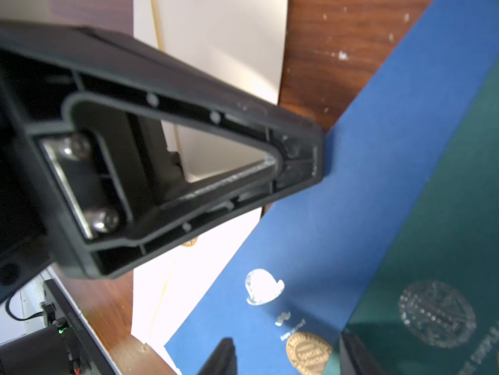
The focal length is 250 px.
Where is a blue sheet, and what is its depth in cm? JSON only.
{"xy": [322, 239], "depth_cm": 10.7}
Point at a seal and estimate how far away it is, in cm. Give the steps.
Location: (307, 348)
Endpoints: (286, 345), (326, 363)
Apparent span = sqrt((326 - 286)**2 + (363 - 345)**2) = 44 px
Actual span ~ 1.9 cm
Distance = focal length * actual span / apparent span = 250 * 1.9 / 44 = 10.8 cm
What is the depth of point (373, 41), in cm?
9.2
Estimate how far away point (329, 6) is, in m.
0.101
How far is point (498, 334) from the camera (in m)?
0.076
